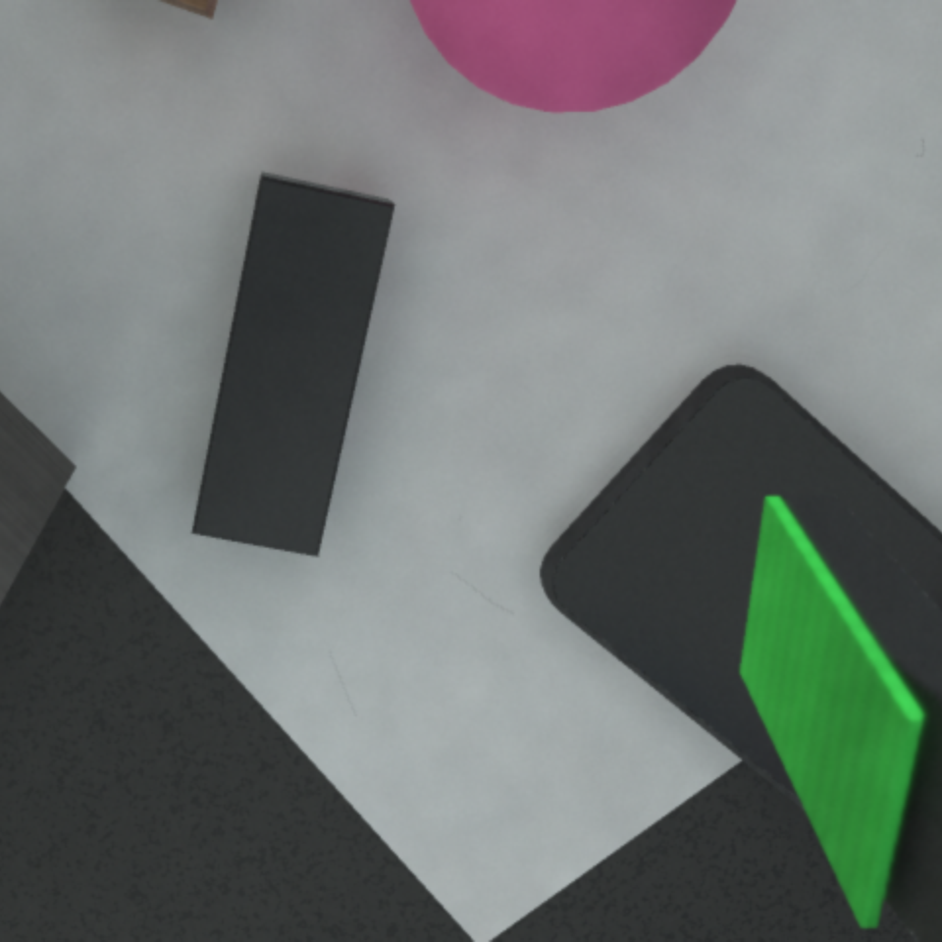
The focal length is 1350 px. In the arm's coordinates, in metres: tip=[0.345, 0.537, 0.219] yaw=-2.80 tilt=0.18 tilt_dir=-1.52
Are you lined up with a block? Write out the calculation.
Block: pixel (291, 364)
Spot straight below the gripper: (308, 315)
Gap right in the picture: about -0.004 m
Gap up in the picture: about -0.010 m
Picture right, in the arm's axes = (cos(yaw), sin(yaw)) = (cos(-2.80), sin(-2.80)) = (-0.942, -0.335)
Picture up, in the arm's axes = (-sin(yaw), cos(yaw)) = (0.335, -0.942)
Move = gap right * picture right + gap up * picture up = -0.004 * (-0.942, -0.335) + (-0.010) * (0.335, -0.942) = (0.000, 0.011) m
Target = tip + move = (0.345, 0.537) + (0.000, 0.011) = (0.345, 0.548) m
Length of the move = sqrt(0.000^2 + 0.011^2) = 0.011 m
Lined up (within 0.02 m)? 0.011 < 0.02, so yes
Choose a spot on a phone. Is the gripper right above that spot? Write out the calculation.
Phone: pixel (697, 554)
Spot straight below the gripper: (308, 315)
Gap right in the picture: about 0.092 m
Gap up in the picture: about -0.059 m
Picture right, in the arm's axes = (cos(yaw), sin(yaw)) = (cos(-2.80), sin(-2.80)) = (-0.942, -0.335)
Picture up, in the arm's axes = (-sin(yaw), cos(yaw)) = (0.335, -0.942)
Move = gap right * picture right + gap up * picture up = 0.092 * (-0.942, -0.335) + (-0.059) * (0.335, -0.942) = (-0.106, 0.025) m
Target = tip + move = (0.345, 0.537) + (-0.106, 0.025) = (0.239, 0.562) m
Length of the move = sqrt((-0.106)^2 + 0.025^2) = 0.109 m
Lined up (within 0.02 m)? 0.109 >= 0.02, so no
